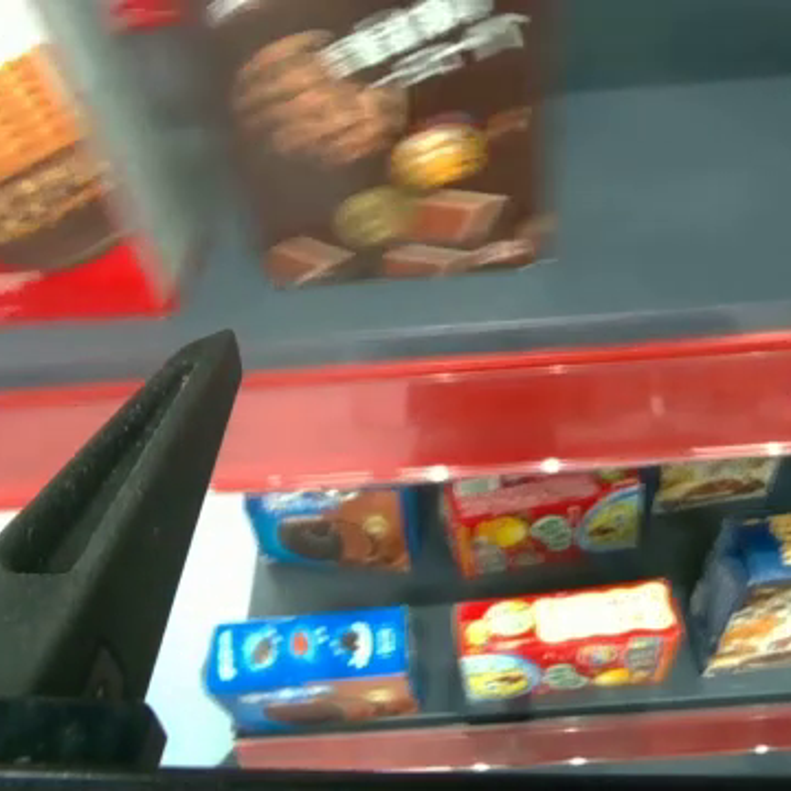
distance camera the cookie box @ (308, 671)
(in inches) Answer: 17.1
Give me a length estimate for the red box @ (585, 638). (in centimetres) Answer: 13.7
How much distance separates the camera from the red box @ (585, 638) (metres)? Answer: 0.443
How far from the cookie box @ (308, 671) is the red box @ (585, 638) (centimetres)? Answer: 17.0
